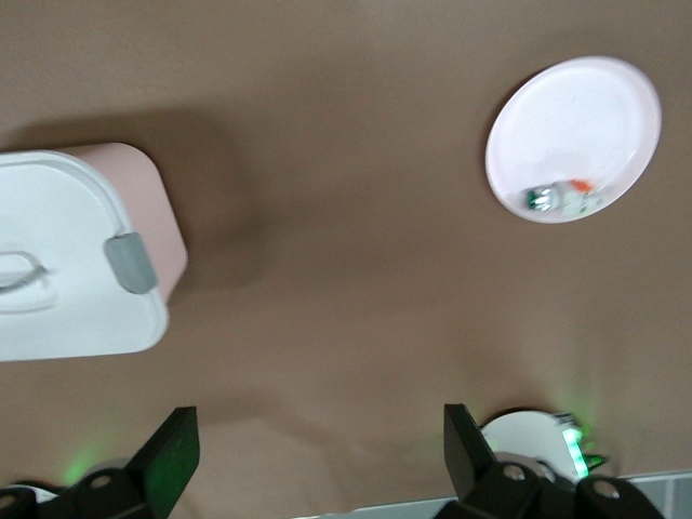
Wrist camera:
The depth of point (294, 162) is 51.9 centimetres.
The camera's distance to the pink plate located at (606, 107) comes out to 46.2 centimetres.
From the lens, point (25, 247) is about 42.0 centimetres away.
Of point (115, 170) and point (332, 278), the one sitting further away is point (332, 278).
